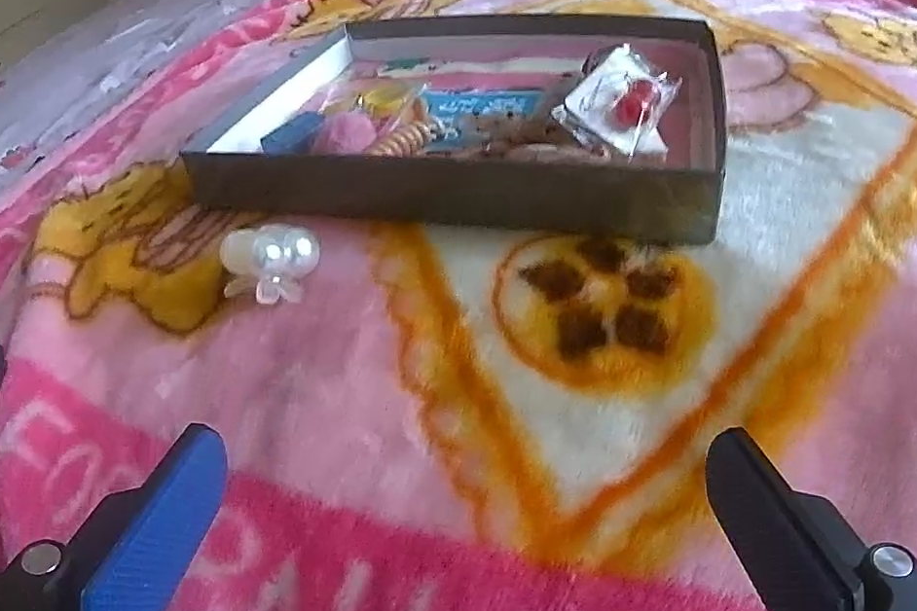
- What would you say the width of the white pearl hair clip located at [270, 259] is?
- Somewhere near 4.4 cm.
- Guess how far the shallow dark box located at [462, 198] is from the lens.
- 28.3 cm, roughly.
